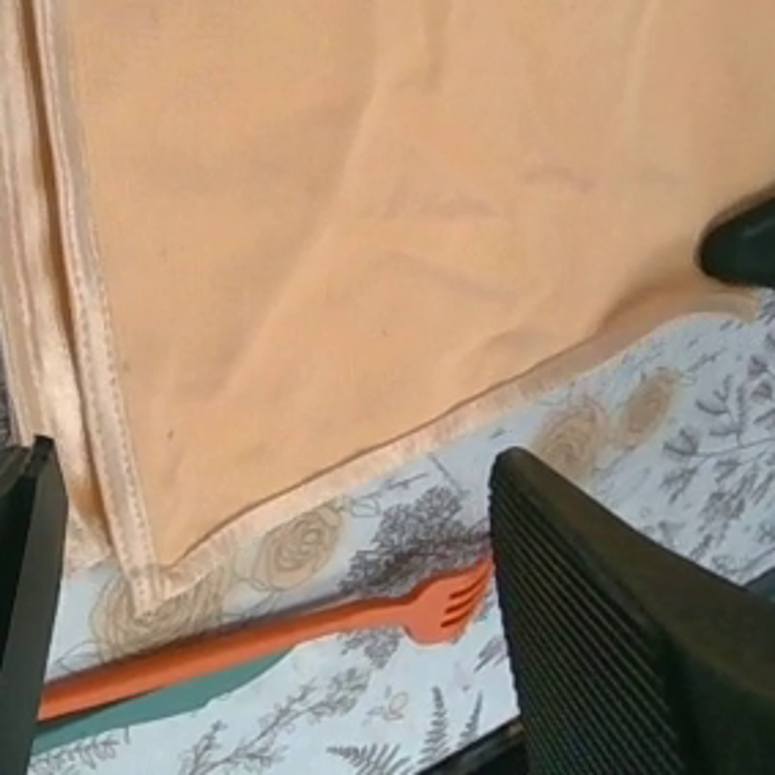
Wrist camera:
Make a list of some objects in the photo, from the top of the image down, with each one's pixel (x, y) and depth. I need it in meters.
orange plastic fork: [439, 609], 0.336 m
green plastic utensil: [187, 696], 0.298 m

